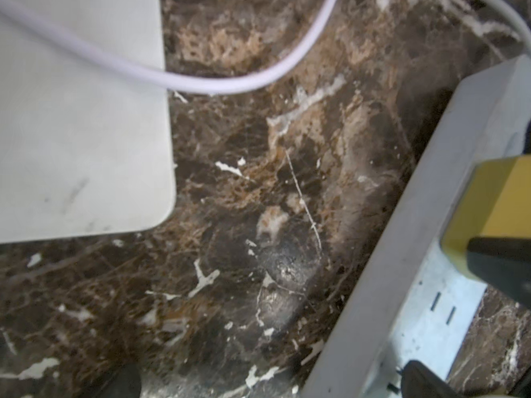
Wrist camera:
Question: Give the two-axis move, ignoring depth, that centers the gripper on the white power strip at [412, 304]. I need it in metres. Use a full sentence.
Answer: Getting the TCP in line with the white power strip at [412, 304] takes 0.054 metres to the right and 0.018 metres up.

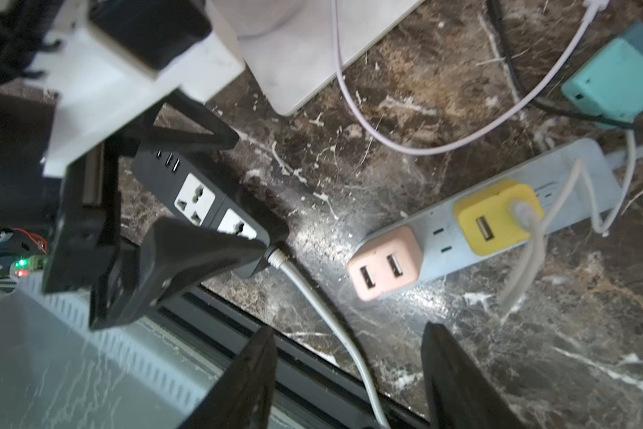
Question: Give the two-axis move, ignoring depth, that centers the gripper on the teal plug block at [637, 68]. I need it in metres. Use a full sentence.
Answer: Getting the TCP in line with the teal plug block at [637, 68] takes 0.172 metres to the right and 0.067 metres up.

